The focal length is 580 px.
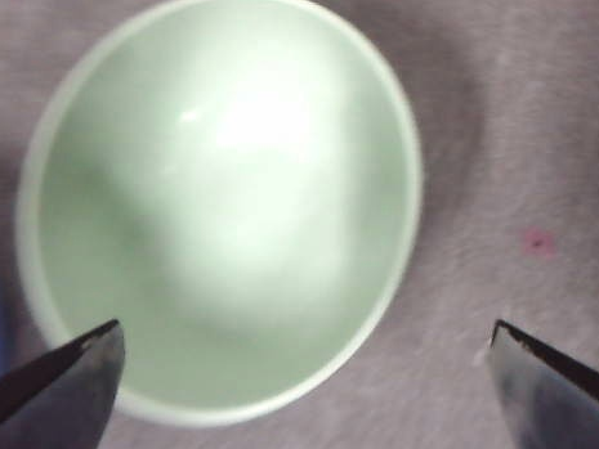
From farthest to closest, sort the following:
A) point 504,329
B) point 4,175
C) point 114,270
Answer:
point 4,175, point 114,270, point 504,329

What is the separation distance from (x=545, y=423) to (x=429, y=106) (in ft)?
0.51

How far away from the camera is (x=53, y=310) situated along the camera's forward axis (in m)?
0.20

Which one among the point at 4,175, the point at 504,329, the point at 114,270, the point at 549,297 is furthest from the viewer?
the point at 4,175

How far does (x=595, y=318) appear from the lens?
19.6 cm

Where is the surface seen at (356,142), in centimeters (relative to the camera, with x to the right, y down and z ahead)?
(2.0, -3.0, 20.9)

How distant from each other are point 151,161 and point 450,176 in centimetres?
11.9

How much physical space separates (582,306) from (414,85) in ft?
0.33

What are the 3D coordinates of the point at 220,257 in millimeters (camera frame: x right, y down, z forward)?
(-32, 14, 238)

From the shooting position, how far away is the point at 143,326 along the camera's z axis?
22.0 centimetres

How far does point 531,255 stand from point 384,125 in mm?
72

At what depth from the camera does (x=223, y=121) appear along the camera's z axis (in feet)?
0.78

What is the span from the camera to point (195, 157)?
241mm

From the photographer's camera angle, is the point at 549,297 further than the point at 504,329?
Yes

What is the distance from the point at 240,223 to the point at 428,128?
0.08 meters

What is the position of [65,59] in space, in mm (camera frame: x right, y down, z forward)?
(-110, -77, 275)

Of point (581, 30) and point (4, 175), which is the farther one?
point (4, 175)

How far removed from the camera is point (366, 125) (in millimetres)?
198

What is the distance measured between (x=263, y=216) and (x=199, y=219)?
2.8cm

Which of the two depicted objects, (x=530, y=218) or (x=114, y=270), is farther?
(x=114, y=270)

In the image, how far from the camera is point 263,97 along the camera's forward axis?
0.750ft

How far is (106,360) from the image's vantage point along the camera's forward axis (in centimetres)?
9.7

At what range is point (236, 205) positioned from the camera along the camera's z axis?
238 mm
